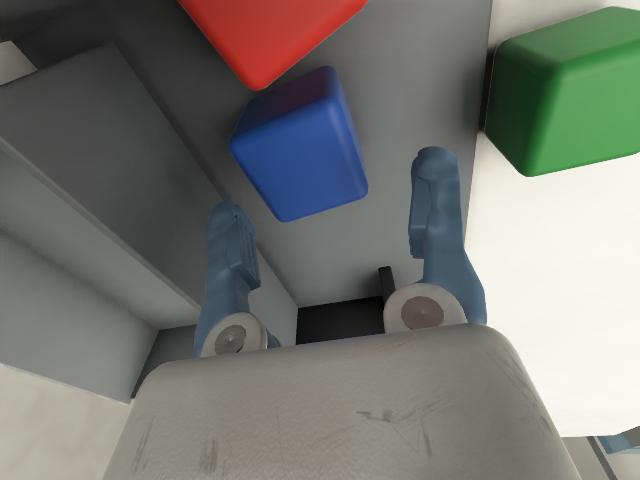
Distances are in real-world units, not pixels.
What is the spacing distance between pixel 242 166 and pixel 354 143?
0.050 m

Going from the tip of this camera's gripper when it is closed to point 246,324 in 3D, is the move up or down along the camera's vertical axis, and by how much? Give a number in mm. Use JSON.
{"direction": "down", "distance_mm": 43}

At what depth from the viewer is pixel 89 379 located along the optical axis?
23.8 cm

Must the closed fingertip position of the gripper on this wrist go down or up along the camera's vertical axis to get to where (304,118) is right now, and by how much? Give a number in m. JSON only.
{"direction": "up", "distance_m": 0.027}

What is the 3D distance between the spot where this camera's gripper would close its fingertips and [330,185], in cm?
0.8

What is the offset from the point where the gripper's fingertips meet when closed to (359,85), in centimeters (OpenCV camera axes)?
(1.8, -6.1, 2.2)

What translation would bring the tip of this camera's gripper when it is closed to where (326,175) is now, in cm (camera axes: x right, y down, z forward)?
(0.1, -0.9, 0.1)

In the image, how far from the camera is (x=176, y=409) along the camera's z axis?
1.95 inches

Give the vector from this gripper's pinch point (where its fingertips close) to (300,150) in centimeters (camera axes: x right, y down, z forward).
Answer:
(-1.1, -1.7, -0.7)

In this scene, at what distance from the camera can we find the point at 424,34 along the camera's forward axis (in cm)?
12.8

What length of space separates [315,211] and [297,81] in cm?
6.3

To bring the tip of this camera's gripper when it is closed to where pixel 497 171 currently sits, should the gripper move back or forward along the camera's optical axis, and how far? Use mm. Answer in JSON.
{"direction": "forward", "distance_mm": 68}

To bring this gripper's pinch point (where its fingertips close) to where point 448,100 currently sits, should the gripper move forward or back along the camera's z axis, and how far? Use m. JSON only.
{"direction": "forward", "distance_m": 0.027}

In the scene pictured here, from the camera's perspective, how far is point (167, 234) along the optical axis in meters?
0.130

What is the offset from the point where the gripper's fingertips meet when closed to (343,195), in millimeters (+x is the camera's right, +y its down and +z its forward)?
(9, -1, 9)

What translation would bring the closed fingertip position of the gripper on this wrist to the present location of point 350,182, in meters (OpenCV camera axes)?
(0.012, -0.006, 0.004)

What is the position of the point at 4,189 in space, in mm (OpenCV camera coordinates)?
(-202, -32, 175)

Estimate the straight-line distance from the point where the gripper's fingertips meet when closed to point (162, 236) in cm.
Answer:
7.8

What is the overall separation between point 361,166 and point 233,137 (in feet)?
0.186

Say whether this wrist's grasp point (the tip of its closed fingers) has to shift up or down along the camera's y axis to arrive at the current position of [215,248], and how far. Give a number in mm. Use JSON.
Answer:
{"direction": "down", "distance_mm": 23}
